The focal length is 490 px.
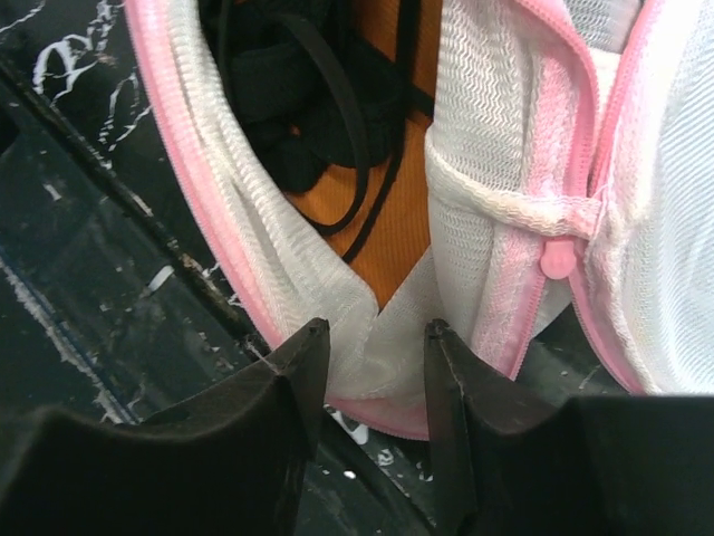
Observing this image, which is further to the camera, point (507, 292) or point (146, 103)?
point (146, 103)

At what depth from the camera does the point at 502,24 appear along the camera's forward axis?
0.334 feet

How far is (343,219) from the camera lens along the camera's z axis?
19.2 cm

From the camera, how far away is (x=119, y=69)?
0.785 ft

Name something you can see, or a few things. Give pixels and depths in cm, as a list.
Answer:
- bra (399, 212): 18.6 cm

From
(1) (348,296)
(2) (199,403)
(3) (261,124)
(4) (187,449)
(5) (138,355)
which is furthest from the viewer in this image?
(5) (138,355)

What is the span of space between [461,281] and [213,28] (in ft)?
0.401

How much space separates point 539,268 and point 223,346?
5.94 inches

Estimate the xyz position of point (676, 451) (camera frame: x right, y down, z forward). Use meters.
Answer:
(0.021, 0.012, 0.030)

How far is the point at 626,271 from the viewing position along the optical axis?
11.7 cm

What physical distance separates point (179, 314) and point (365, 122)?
124mm

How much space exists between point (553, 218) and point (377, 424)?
9.9 cm

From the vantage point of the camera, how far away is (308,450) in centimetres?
11.7

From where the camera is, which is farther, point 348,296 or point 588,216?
point 348,296

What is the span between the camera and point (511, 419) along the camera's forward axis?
70 millimetres

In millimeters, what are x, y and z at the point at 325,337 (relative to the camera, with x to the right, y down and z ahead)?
(-9, 20, 143)

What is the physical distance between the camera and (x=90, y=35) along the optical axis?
24.5cm

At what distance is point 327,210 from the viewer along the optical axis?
19.8cm
